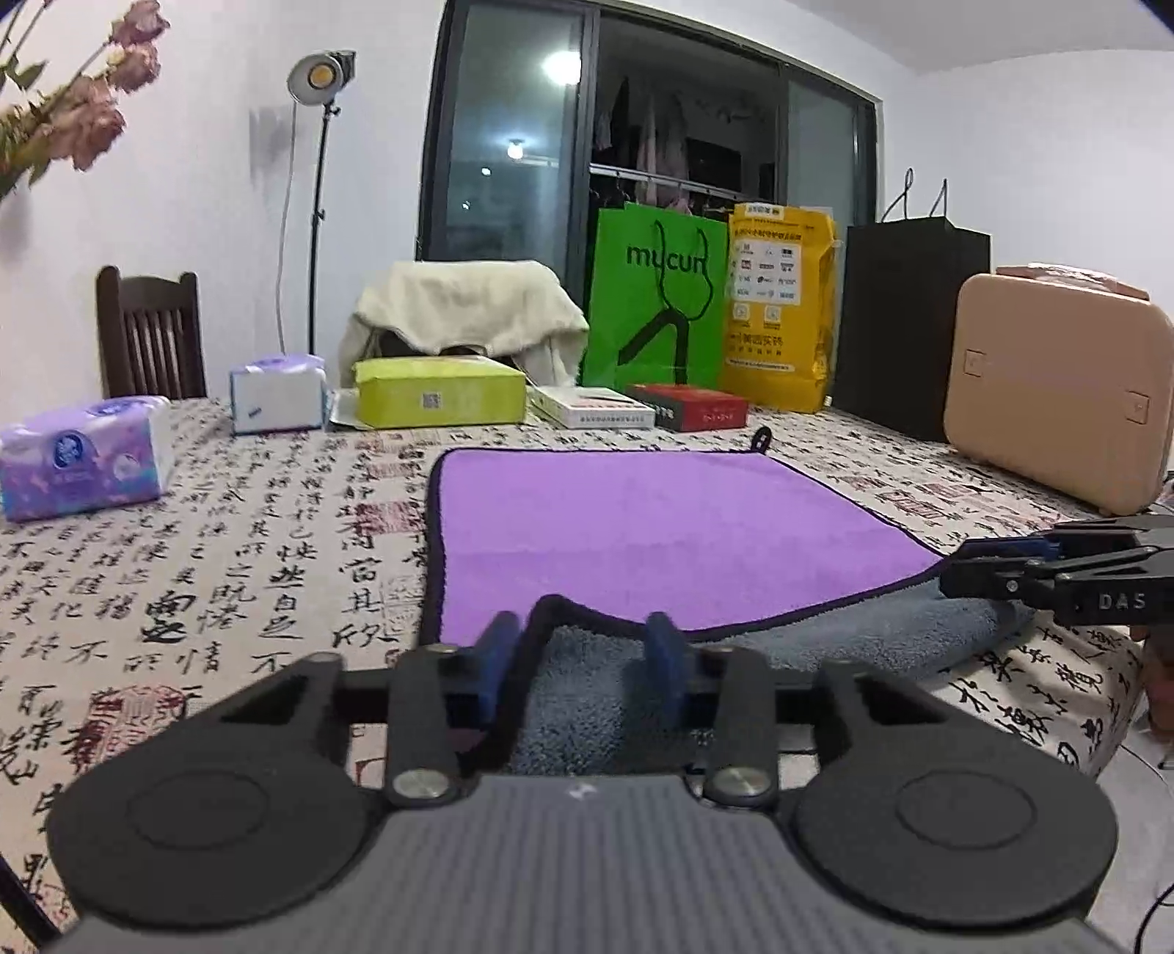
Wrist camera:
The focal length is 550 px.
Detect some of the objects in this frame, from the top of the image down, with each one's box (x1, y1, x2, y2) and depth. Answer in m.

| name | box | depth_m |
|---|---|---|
| black studio light | [287, 51, 356, 354] | 1.215 |
| yellow plastic package | [720, 203, 836, 412] | 0.750 |
| green paper bag | [583, 204, 728, 390] | 0.705 |
| black paper bag | [831, 216, 991, 442] | 0.682 |
| brown wooden chair | [96, 266, 207, 400] | 0.784 |
| white box | [230, 354, 328, 434] | 0.472 |
| yellow-green box | [355, 356, 526, 429] | 0.515 |
| red box | [625, 384, 748, 432] | 0.575 |
| white box | [528, 387, 655, 429] | 0.552 |

